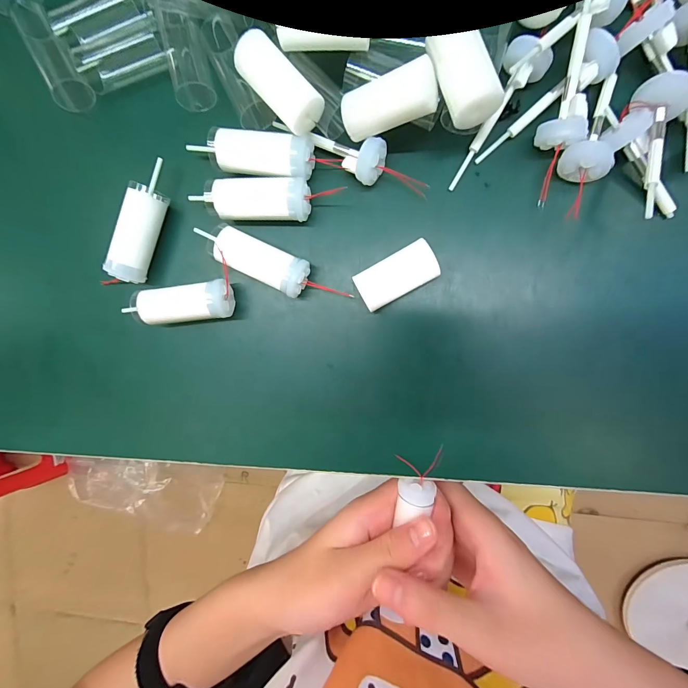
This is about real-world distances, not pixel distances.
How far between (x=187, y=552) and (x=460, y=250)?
125.6 cm

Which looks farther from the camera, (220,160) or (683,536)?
(683,536)

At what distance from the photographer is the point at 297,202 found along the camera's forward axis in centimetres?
17.0

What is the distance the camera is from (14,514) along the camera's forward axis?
1106 millimetres

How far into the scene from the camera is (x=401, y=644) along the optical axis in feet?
0.677

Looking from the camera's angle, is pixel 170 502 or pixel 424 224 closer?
pixel 424 224

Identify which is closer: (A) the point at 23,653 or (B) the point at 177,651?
(B) the point at 177,651

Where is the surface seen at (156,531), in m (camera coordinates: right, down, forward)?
(-0.567, 0.569, 1.023)

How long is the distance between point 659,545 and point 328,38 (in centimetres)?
128.0

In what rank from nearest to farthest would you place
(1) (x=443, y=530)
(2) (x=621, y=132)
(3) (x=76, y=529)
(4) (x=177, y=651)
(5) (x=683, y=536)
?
(2) (x=621, y=132), (1) (x=443, y=530), (4) (x=177, y=651), (5) (x=683, y=536), (3) (x=76, y=529)

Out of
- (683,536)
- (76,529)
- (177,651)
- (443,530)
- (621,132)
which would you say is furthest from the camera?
(76,529)

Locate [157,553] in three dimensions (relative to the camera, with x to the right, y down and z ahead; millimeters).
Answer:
(-583, 654, 1055)

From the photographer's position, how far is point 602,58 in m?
0.148

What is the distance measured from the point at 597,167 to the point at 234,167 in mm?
179

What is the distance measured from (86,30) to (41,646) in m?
1.899

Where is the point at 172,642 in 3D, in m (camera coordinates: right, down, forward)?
(-0.115, 0.200, 0.227)

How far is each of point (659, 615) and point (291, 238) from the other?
1.288 m

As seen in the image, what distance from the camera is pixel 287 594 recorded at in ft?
0.598

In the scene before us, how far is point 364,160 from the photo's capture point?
0.164 meters

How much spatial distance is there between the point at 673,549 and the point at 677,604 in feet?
0.411

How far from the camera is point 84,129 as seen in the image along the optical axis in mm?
213

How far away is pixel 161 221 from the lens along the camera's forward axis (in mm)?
195

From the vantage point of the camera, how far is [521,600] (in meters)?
0.167
